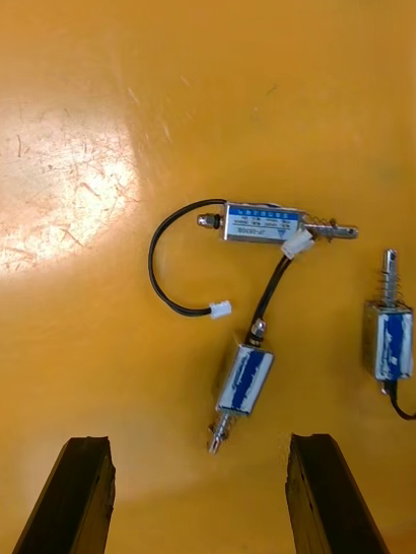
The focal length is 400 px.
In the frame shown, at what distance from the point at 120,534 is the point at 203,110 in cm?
18.6

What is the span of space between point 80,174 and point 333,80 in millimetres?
105

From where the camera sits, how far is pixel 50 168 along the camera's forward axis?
0.150 metres

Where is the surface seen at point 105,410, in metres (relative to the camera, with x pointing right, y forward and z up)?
(-0.043, 0.170, -0.056)

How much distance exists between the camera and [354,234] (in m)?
0.154

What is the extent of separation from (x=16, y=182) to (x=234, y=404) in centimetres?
12.1

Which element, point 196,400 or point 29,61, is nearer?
point 29,61

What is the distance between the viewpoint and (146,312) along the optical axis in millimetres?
164

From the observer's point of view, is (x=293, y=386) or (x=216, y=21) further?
(x=293, y=386)

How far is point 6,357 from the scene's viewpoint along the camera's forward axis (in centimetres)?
16.2

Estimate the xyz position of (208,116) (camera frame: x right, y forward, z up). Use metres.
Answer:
(0.000, 0.152, 0.062)

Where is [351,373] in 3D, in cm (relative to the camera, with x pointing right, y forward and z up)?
(6.3, 17.7, -4.2)

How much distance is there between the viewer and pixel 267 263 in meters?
0.164

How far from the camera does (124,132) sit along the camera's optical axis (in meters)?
0.150

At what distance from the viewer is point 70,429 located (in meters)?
0.170

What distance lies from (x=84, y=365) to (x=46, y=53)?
122 millimetres

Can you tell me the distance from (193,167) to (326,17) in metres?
0.077

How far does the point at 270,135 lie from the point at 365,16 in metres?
0.059

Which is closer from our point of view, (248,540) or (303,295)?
(303,295)

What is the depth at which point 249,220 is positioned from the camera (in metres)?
0.145

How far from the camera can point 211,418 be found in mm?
175
